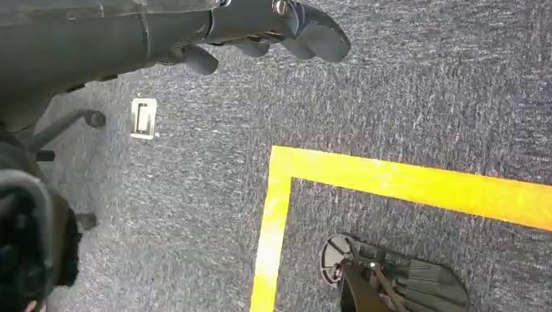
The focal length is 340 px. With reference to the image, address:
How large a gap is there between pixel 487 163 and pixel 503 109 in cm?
8.5

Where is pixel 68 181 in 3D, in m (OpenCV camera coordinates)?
(-0.760, 0.094, 1.222)

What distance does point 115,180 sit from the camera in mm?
1070

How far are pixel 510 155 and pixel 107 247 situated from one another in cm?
110.0

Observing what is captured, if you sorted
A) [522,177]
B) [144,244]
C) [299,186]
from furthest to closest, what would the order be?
[144,244] → [299,186] → [522,177]

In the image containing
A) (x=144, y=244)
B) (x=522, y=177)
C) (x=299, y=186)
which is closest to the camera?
(x=522, y=177)

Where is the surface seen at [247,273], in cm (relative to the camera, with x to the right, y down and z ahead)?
(-6.6, 26.7, 77.0)

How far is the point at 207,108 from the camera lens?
85.5 cm

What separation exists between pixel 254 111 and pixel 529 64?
50.0cm

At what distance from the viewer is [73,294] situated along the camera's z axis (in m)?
1.185

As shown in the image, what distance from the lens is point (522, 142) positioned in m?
0.502

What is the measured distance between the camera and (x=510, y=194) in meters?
0.506

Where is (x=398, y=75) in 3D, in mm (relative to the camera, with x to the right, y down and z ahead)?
(213, -141, 598)

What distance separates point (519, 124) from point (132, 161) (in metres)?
0.948

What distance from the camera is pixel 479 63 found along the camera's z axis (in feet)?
1.756

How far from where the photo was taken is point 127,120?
1048 millimetres

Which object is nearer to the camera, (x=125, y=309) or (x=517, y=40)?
(x=517, y=40)

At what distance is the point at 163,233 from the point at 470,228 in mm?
741

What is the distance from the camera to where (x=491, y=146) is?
522mm

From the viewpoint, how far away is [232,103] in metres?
0.811

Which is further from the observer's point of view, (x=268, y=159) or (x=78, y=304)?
(x=78, y=304)

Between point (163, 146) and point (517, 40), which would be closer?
point (517, 40)

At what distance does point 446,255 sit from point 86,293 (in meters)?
1.145
